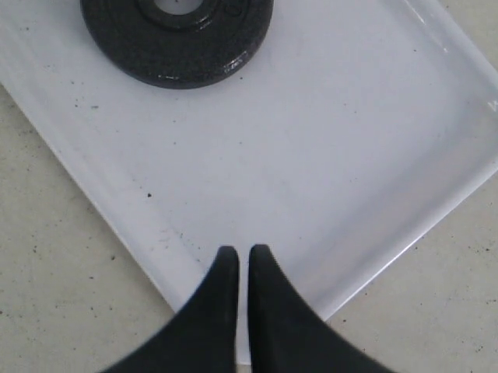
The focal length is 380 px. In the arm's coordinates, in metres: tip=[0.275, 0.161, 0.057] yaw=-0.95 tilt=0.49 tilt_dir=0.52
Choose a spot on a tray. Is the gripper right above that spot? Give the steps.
Tray: at (327, 155)
Where the gripper would land: (236, 251)
Error right in the picture ≈ 0.045 m
Error up in the picture ≈ 0.049 m
Picture right, in the arm's axes = (cos(yaw), sin(yaw)) = (cos(-0.95), sin(-0.95)) = (0.582, -0.813)
Picture up, in the arm's axes = (-sin(yaw), cos(yaw)) = (0.813, 0.582)
Move = error right × picture right + error up × picture up = 0.045 × (0.582, -0.813) + 0.049 × (0.813, 0.582) = (0.066, -0.008) m
Target = tip + move = (0.275, 0.161) + (0.066, -0.008) = (0.341, 0.153) m
Distance to move = √(0.066² + (-0.008)²) = 0.066 m
Lined up (within 0.02 m)? 0.066 ≥ 0.02, so no
